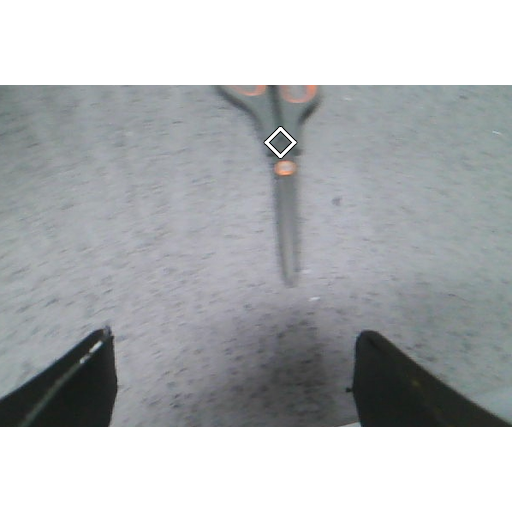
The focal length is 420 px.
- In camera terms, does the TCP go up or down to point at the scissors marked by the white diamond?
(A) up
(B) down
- A
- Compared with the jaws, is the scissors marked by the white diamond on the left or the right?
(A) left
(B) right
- B
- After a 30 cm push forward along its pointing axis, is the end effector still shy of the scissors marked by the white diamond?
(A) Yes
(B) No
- B
